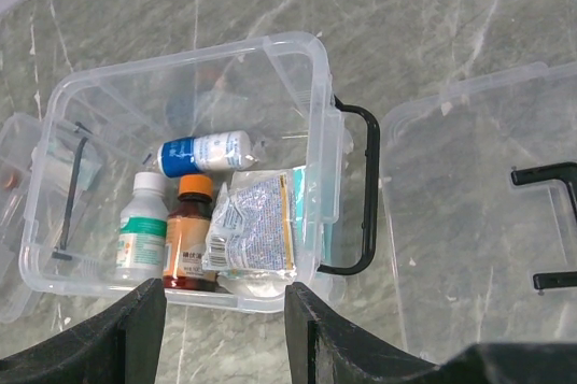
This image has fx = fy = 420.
If this photo were flipped upside down, would the black handle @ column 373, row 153 appear above the brown bottle @ column 191, row 219?
No
If this photo were flipped vertically, would the black handle appear on the left or right side of the gripper?
Right
From the camera's view, the space between the black handle and the orange cap @ column 195, row 183 lies on which side of the orange cap @ column 195, row 183, right or left?
Right
With the camera turning leftward, would whatever is at the centre of the current view leave the shot earlier or later than the orange cap @ column 195, row 183?
Earlier
If the photo is rotated 90 degrees clockwise, which ends up farther right: the black handle or the white bottle @ column 144, row 215?
The black handle
